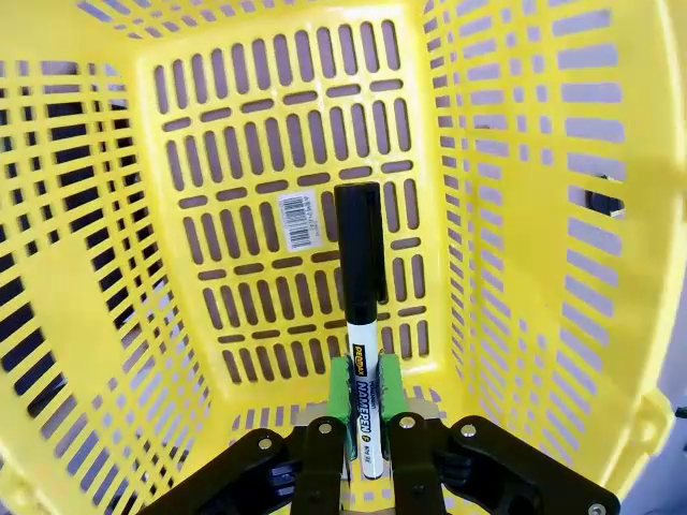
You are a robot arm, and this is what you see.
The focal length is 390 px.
the small white label, width
(in mm) -> 24 mm
What would a ruler say the small white label is, lengthwise? (in mm) -> 38 mm
Of the small white label and the black-and-white marker, which sits deeper in the scene? -> the small white label
